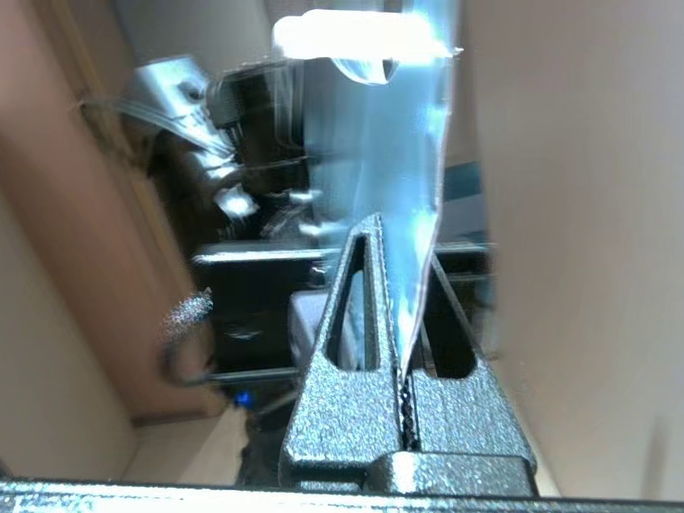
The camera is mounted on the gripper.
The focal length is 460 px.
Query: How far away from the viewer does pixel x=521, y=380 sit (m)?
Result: Its depth is about 1.192 m.
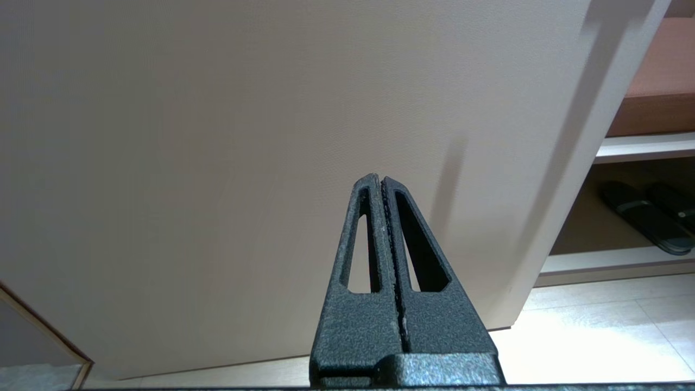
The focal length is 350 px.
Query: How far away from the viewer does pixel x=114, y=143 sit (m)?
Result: Its depth is about 0.431 m.
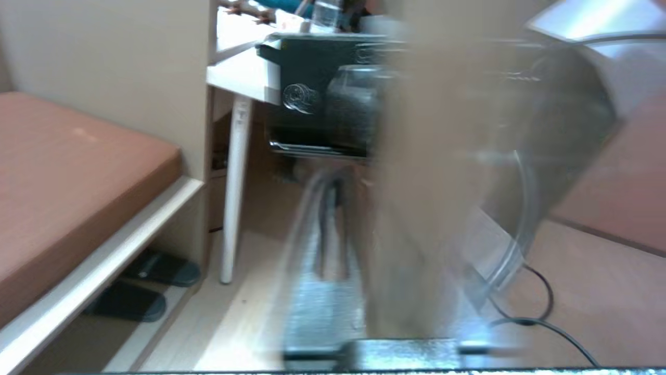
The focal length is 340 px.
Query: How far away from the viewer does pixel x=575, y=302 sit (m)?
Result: Its depth is about 1.539 m.
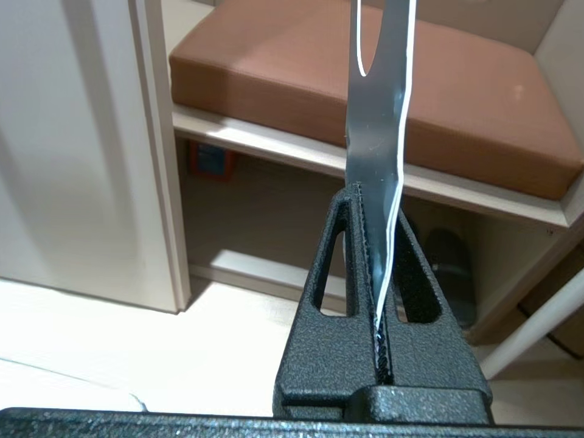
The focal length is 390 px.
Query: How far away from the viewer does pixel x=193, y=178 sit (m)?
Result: Its depth is about 1.068 m.
